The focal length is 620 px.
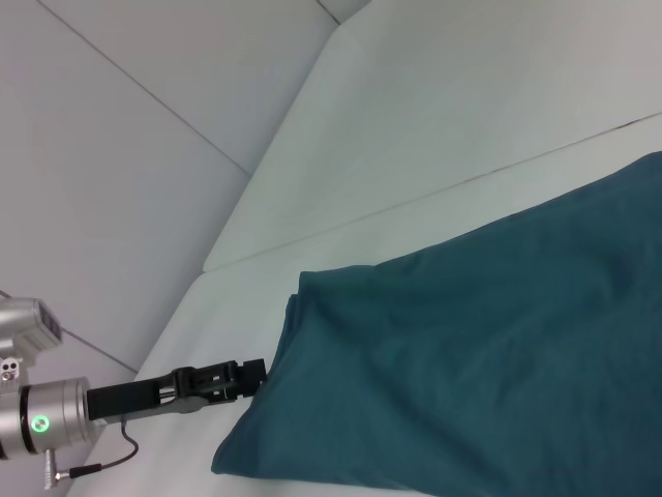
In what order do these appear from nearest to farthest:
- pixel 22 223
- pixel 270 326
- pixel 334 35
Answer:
pixel 270 326 < pixel 22 223 < pixel 334 35

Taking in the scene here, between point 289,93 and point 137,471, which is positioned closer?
point 137,471

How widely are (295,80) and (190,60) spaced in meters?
0.207

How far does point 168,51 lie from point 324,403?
0.727m

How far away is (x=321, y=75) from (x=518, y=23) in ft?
1.776

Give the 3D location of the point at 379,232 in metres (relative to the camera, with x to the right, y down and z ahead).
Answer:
(0.041, -0.018, 0.616)

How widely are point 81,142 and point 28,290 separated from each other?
0.228 m

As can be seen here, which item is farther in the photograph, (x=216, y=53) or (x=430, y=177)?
(x=216, y=53)

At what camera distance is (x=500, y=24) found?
69.4 centimetres

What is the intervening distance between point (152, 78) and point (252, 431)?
25.94 inches

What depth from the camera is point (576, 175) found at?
445 millimetres

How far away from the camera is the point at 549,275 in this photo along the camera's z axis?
405 millimetres

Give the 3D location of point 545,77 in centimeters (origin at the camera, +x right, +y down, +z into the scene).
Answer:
(18.4, -15.3, 55.7)

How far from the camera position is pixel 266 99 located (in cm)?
113.2

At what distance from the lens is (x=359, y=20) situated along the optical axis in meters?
1.175

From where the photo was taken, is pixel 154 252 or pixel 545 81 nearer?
pixel 545 81

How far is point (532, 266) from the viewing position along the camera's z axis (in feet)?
1.389

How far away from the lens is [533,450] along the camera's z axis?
0.337m

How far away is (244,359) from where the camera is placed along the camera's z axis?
2.218 feet

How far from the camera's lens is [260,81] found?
44.26 inches

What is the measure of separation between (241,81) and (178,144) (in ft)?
0.559

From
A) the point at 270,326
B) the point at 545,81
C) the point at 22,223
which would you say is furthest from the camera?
the point at 22,223

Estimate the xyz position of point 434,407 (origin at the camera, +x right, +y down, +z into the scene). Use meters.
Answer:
(0.064, 0.103, 0.413)
